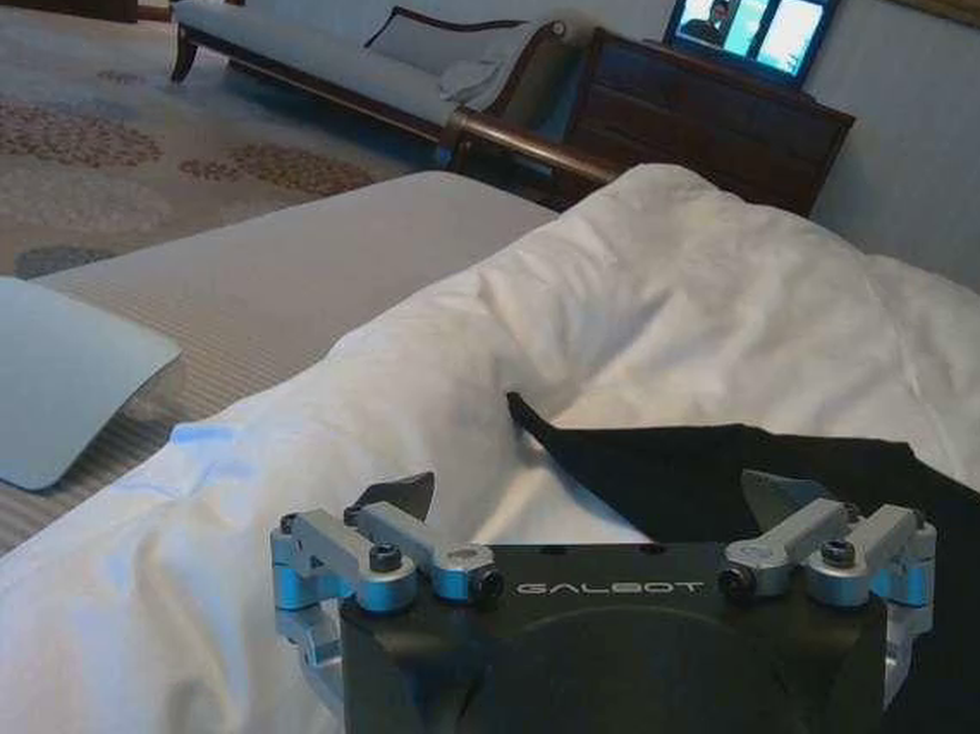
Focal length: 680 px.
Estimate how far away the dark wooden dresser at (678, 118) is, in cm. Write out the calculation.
True size: about 112.2 cm
Edges: (581, 86), (829, 168)
Size in the image = sqrt((829 - 581)^2 + (168 - 86)^2) = 261 px
Depth = focal length * true size / size in the image = 680 * 112.2 / 261 = 292.3 cm
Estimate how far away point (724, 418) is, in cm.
55.9
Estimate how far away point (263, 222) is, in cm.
104.3
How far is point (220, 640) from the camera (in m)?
0.224
